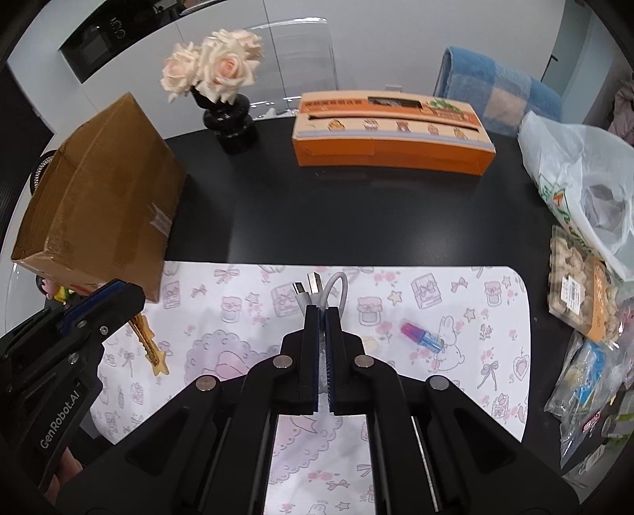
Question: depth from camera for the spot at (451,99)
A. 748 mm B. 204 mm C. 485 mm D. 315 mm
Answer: C

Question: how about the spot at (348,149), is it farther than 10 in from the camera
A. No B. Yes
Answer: B

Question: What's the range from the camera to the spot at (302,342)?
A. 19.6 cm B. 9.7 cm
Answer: B

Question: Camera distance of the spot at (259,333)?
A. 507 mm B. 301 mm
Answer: B

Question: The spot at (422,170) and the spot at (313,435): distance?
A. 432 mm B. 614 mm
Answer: A

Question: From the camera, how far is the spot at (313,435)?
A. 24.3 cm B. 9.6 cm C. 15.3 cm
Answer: A

